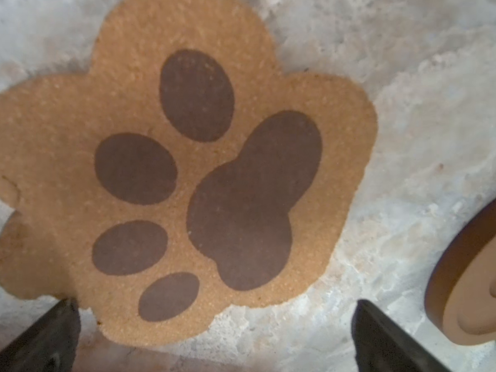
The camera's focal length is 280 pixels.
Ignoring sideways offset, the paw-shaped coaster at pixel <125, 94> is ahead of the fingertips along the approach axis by 1.2 centimeters.
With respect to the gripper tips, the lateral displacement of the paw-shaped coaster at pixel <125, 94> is 2.1 centimeters to the left.
